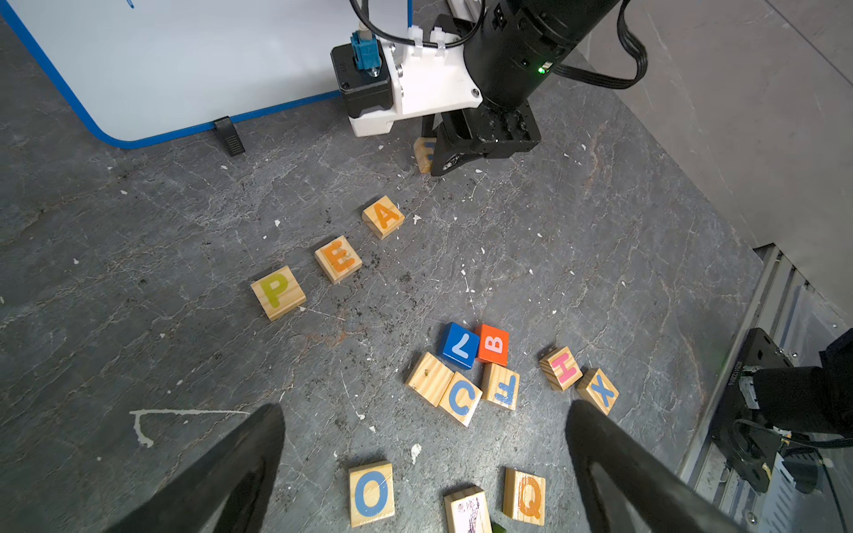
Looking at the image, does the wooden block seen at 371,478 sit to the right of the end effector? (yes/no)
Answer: No.
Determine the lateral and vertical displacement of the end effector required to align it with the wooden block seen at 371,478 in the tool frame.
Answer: Left 3.8 centimeters, down 13.7 centimeters.
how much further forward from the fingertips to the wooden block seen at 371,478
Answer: 5.7 centimeters.
